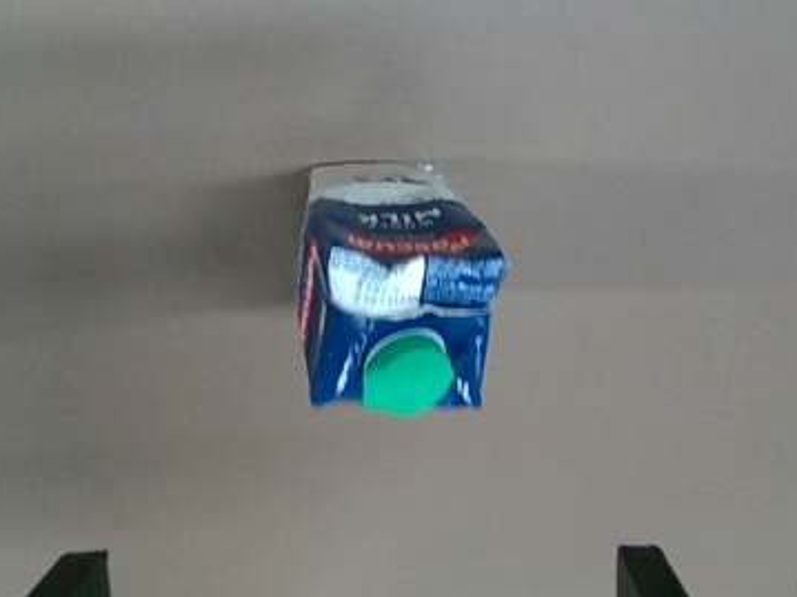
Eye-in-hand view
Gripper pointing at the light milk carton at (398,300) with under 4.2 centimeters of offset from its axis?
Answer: Yes.
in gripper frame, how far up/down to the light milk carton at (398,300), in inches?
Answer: Up by 1.0 inches.
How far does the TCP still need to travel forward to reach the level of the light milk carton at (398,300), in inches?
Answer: Roughly 5.8 inches.
